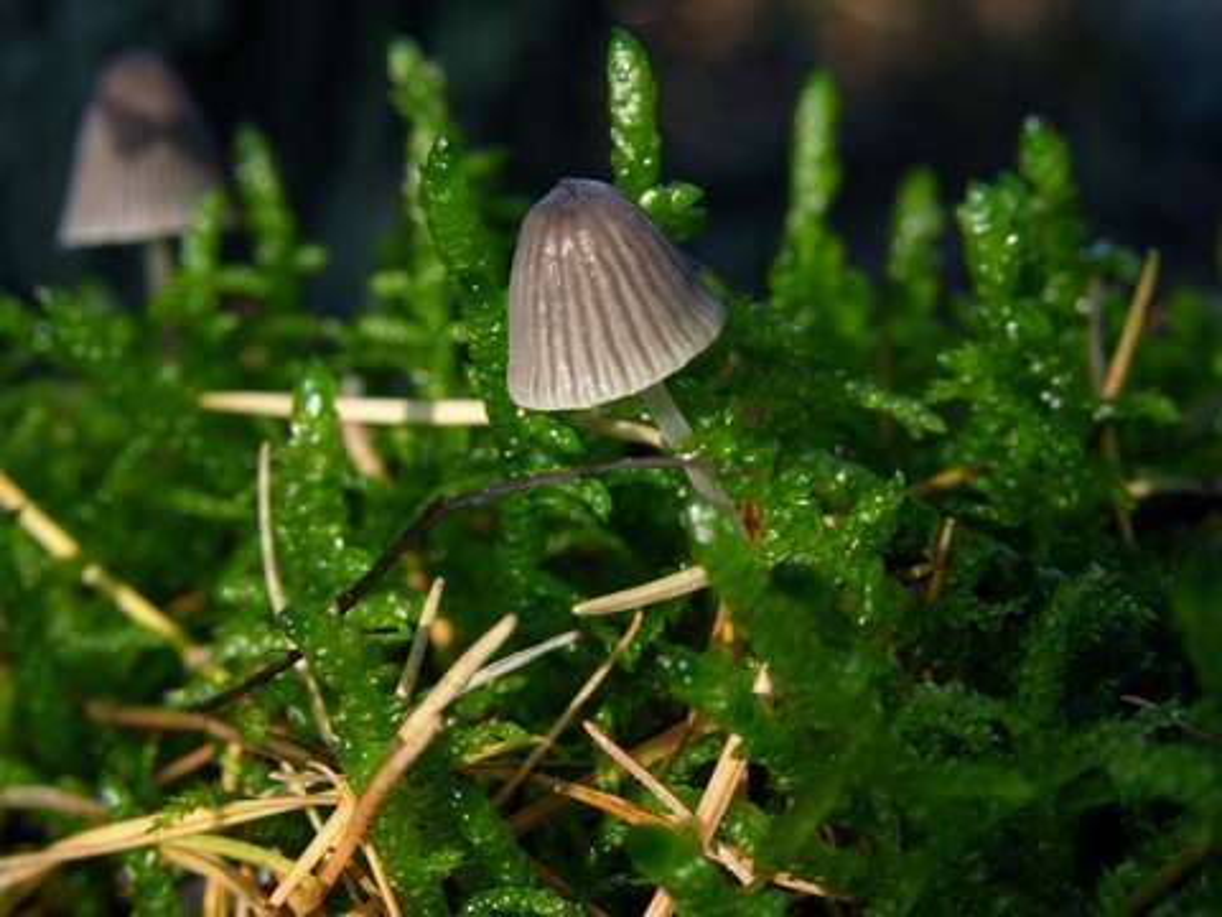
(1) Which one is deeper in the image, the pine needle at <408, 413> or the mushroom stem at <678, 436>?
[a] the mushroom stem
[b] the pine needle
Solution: [b] the pine needle
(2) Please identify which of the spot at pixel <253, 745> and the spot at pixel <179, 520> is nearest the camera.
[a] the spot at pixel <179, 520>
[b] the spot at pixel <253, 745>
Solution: [b] the spot at pixel <253, 745>
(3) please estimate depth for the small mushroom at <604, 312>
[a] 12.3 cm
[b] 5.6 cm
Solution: [a] 12.3 cm
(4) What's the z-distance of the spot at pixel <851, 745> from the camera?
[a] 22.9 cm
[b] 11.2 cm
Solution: [b] 11.2 cm
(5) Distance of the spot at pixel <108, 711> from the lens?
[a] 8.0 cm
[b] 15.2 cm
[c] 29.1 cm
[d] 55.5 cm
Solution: [b] 15.2 cm
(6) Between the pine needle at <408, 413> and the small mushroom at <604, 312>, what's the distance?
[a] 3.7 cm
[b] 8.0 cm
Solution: [a] 3.7 cm
